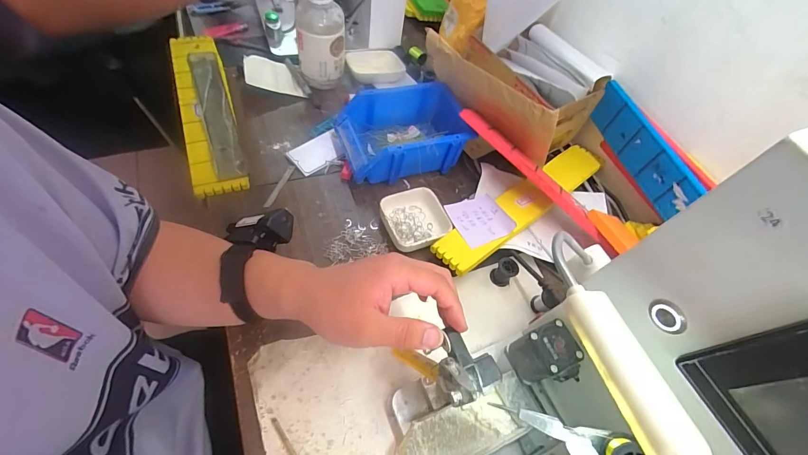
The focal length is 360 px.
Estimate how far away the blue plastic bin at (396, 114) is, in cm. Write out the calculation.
Edge pixels: (335, 132), (475, 132)
Physical size ≈ 21.3 cm
Size in pixels = 475 - 335 = 140 px
Distance from the camera = focal length × physical size / size in pixels = 360 × 21.3 / 140 = 54.8 cm
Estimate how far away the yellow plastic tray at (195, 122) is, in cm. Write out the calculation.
Edge pixels: (192, 36), (224, 193)
Physical size ≈ 24.9 cm
Size in pixels = √((224 - 192)² + (193 - 36)²) = 160 px
Distance from the camera = focal length × physical size / size in pixels = 360 × 24.9 / 160 = 56.0 cm
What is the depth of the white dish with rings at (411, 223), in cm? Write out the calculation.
Edge pixels: (401, 191), (428, 246)
Physical size ≈ 8.4 cm
Size in pixels = √((428 - 401)² + (246 - 191)²) = 61 px
Distance from the camera = focal length × physical size / size in pixels = 360 × 8.4 / 61 = 49.6 cm
